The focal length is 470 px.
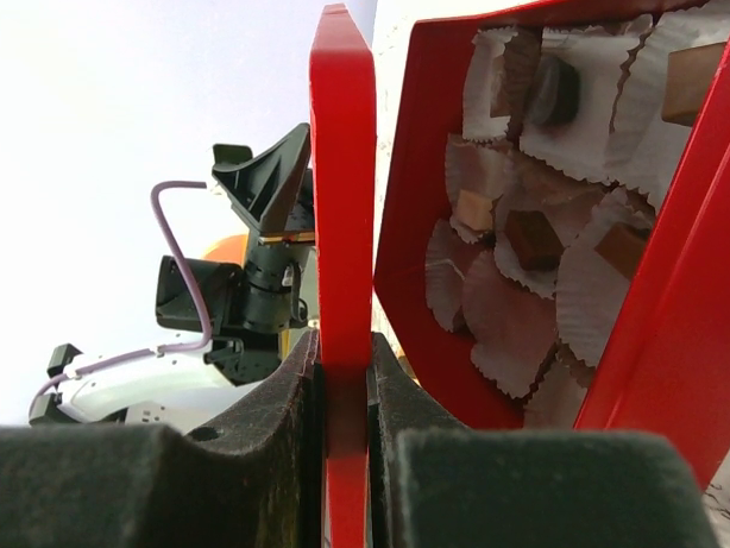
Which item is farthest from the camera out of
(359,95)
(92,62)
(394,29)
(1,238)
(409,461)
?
(1,238)

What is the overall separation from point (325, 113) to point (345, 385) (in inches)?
2.43

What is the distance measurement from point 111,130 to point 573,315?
0.75m

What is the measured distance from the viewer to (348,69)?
77mm

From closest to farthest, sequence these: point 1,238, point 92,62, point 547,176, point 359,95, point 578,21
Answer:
1. point 359,95
2. point 578,21
3. point 547,176
4. point 92,62
5. point 1,238

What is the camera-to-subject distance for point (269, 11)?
2.245 feet

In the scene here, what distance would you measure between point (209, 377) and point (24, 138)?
1.717 feet

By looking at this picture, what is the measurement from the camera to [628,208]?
17.9 cm

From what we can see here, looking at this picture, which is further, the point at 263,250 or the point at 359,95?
the point at 263,250

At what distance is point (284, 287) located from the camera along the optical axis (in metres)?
0.42

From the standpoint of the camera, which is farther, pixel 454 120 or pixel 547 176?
pixel 454 120

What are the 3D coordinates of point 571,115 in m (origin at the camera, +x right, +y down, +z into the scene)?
(0.105, -0.080, 0.235)

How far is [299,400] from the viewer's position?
0.09m

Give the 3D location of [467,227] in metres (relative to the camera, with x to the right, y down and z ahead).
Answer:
(0.072, -0.032, 0.325)

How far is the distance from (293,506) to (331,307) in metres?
0.04

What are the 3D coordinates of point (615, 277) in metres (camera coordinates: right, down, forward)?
(0.104, 0.002, 0.191)

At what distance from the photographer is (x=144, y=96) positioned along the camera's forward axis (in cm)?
70.8

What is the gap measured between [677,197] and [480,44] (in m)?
0.24

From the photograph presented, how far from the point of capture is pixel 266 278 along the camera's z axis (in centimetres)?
41.4

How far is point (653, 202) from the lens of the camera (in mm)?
166

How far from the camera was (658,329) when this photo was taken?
0.12m

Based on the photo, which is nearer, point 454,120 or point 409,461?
point 409,461

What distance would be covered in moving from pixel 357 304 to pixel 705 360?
10.4 cm
